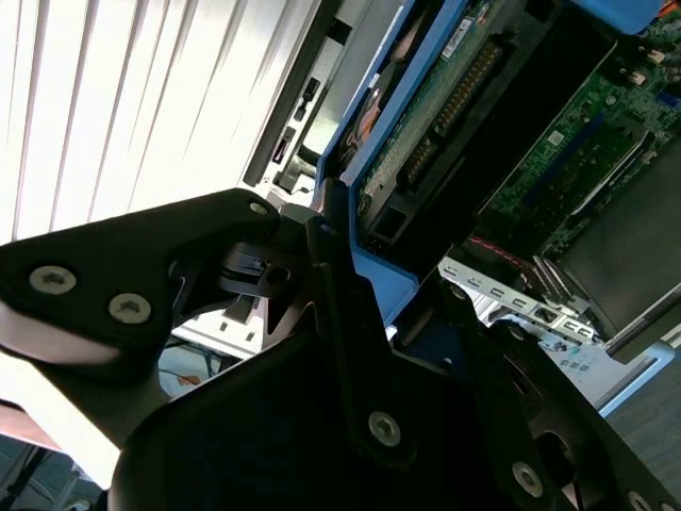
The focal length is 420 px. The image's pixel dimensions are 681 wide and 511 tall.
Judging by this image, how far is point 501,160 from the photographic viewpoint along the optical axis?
112 mm

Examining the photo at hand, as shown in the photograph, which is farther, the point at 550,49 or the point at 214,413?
the point at 550,49

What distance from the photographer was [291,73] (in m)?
0.247

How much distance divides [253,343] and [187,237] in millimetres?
540

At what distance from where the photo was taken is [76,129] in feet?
1.441

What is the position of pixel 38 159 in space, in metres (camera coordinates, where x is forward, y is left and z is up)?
(0.459, 0.332, 0.103)

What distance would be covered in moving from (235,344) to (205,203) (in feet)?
1.765

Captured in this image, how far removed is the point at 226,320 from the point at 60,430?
0.531 metres

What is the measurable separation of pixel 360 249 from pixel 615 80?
388 mm

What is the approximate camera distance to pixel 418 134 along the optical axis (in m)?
0.119

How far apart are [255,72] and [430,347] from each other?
1.209ft

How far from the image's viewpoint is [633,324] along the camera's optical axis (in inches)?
13.97

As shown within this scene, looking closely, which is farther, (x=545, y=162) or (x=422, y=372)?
(x=545, y=162)

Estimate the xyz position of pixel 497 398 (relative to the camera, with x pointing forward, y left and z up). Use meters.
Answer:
(0.085, -0.032, -0.030)

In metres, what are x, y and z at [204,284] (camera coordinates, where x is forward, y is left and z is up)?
(0.102, 0.033, -0.008)

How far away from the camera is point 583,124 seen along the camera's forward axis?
1.328ft

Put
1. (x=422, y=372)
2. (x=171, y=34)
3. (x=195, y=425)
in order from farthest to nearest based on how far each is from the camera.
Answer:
(x=171, y=34)
(x=422, y=372)
(x=195, y=425)

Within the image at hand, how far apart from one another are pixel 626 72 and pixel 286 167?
325 mm

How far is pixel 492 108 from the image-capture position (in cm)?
10.7

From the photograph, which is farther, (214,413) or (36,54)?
(36,54)

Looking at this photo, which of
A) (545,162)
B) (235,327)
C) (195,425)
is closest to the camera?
(195,425)

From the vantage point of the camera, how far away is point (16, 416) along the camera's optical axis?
0.257 ft

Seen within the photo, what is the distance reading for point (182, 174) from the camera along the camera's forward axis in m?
0.464
